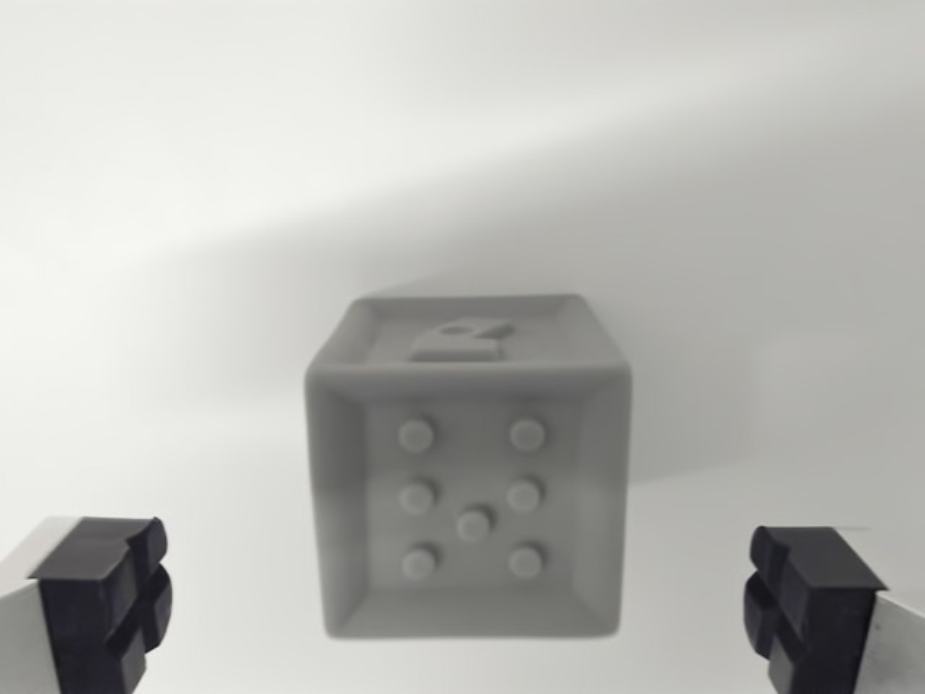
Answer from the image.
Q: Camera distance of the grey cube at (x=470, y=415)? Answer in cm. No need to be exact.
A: Around 12 cm.
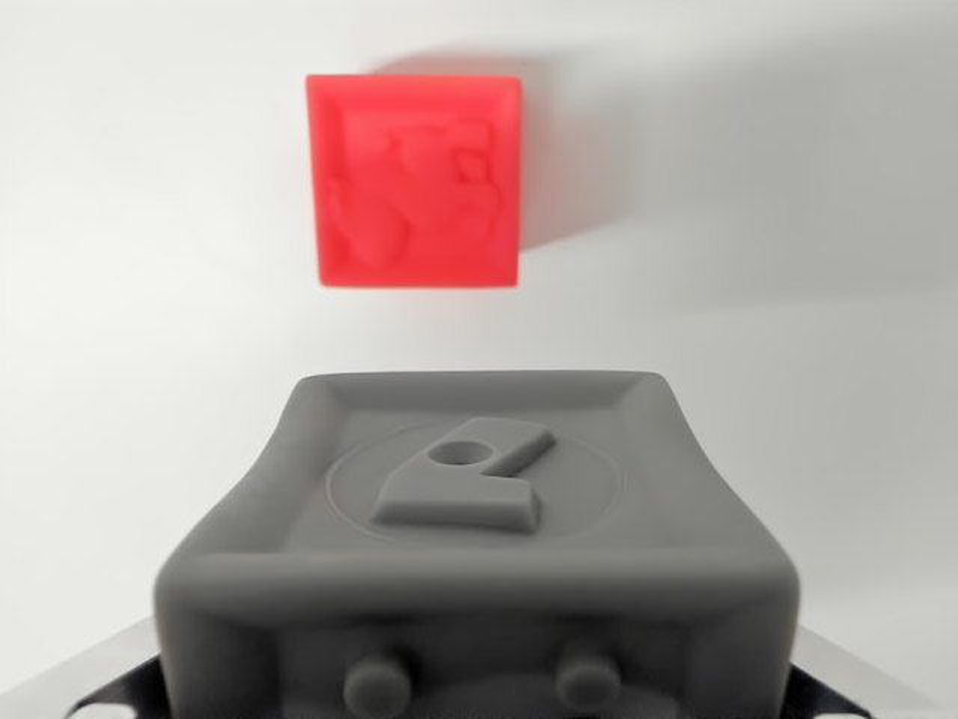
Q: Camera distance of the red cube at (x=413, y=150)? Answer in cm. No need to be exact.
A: Around 19 cm.
